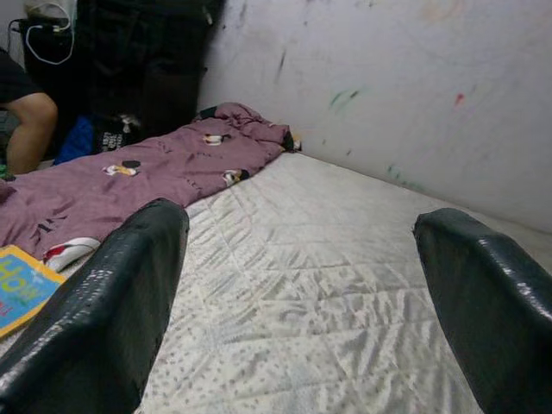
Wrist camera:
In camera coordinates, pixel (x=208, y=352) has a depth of 21.9 inches.
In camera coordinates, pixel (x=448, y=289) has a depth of 3.5 inches.
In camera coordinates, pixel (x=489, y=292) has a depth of 2.7 inches.
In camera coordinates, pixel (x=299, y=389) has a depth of 20.9 inches.
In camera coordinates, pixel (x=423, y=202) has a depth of 54.0 inches.
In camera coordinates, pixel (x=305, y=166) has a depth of 57.7 inches.
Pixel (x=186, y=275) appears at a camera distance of 27.8 inches.
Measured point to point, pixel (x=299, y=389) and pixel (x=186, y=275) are 12.2 inches apart.
